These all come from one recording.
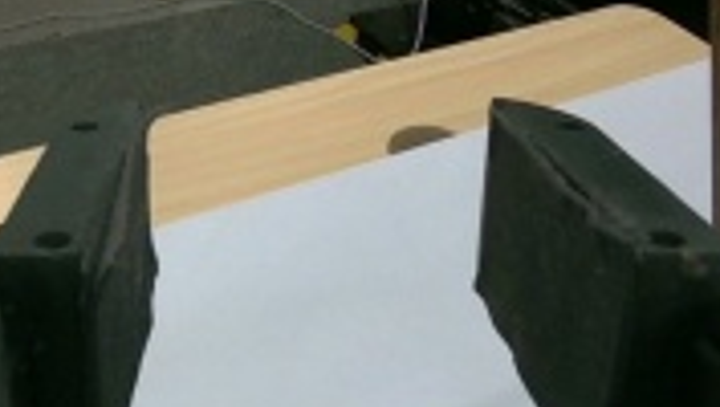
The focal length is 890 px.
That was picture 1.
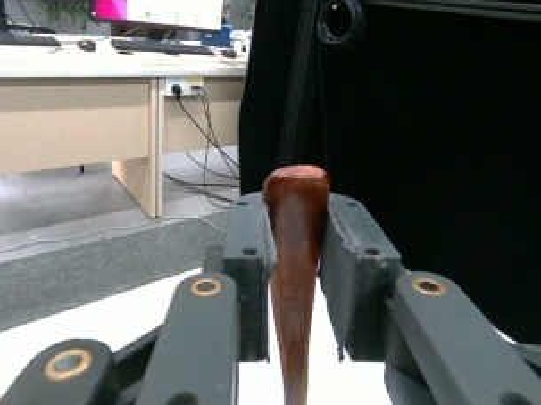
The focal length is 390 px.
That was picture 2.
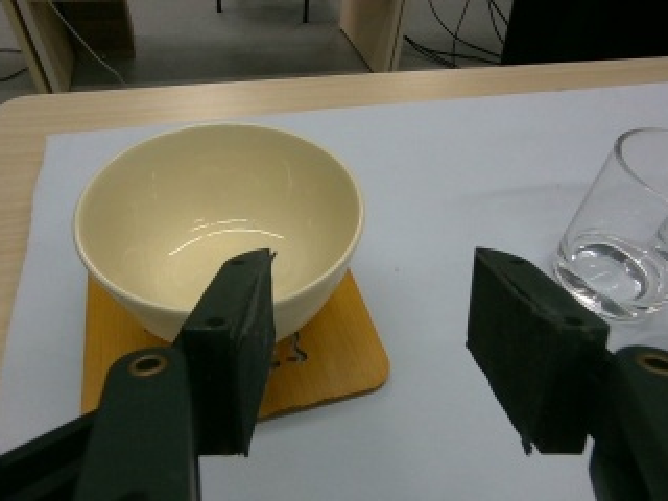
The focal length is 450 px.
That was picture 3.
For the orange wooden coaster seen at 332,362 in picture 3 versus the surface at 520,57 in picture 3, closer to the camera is the orange wooden coaster seen at 332,362 in picture 3.
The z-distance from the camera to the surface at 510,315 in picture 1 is 100 millimeters.
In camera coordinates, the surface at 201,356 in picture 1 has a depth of 344 millimeters.
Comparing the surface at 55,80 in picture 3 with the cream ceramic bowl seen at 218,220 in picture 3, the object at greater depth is the surface at 55,80 in picture 3.
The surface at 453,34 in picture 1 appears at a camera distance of 1726 millimeters.
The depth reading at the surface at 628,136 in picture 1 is 495 millimeters.
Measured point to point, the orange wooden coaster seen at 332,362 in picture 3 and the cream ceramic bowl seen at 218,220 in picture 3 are 100 millimeters apart.
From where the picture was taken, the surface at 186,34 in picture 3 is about 1972 millimeters away.
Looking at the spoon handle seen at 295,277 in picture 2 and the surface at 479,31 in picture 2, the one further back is the surface at 479,31 in picture 2.
